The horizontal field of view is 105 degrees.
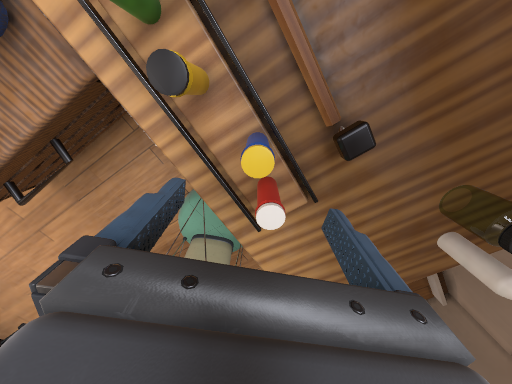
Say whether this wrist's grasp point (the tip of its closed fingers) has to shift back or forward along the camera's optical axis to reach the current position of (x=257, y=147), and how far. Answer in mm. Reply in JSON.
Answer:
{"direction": "forward", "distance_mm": 116}

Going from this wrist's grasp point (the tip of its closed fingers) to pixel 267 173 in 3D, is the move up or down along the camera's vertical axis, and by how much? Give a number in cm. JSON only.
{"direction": "up", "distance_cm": 3.7}

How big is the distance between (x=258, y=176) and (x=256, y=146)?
0.044m

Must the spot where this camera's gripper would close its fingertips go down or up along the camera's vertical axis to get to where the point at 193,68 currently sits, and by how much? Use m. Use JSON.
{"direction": "up", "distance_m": 0.180}

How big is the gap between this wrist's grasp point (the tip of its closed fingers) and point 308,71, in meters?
0.308

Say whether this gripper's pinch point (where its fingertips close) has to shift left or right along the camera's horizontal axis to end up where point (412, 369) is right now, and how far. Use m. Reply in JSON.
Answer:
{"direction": "right", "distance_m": 0.036}

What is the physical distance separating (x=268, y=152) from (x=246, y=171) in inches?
1.64

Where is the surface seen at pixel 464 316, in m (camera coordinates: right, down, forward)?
(1.807, 1.079, 1.696)

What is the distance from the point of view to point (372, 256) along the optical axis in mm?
106

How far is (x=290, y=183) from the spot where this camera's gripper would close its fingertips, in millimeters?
291

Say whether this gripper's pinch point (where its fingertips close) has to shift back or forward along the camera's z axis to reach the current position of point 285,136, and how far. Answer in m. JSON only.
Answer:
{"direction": "forward", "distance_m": 0.268}

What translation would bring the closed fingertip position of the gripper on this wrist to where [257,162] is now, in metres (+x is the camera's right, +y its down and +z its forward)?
(0.001, -0.052, 0.124)

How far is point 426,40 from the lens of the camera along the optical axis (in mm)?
347

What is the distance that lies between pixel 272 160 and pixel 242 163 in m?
0.043

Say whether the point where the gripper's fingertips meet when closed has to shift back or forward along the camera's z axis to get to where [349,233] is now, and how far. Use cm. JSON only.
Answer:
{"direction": "back", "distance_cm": 2.8}

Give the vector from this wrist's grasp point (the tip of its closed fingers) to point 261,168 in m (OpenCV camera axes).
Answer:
(0.007, -0.044, 0.128)

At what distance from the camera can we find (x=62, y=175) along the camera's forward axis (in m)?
1.375

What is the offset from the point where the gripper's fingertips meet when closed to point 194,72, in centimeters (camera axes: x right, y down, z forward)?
(-8.5, -17.3, 11.5)

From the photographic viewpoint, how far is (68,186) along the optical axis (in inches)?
55.58

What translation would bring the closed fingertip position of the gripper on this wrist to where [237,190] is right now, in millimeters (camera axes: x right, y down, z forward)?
(-46, -14, 325)
